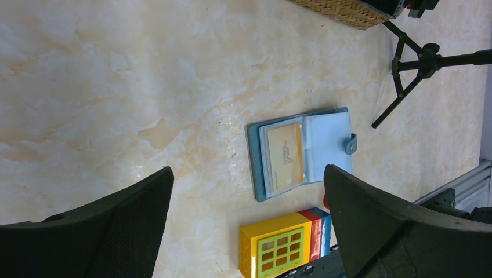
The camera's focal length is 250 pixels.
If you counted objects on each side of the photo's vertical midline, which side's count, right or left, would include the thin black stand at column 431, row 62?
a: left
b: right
b
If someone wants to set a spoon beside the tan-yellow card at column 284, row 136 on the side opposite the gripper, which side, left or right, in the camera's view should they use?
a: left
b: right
b
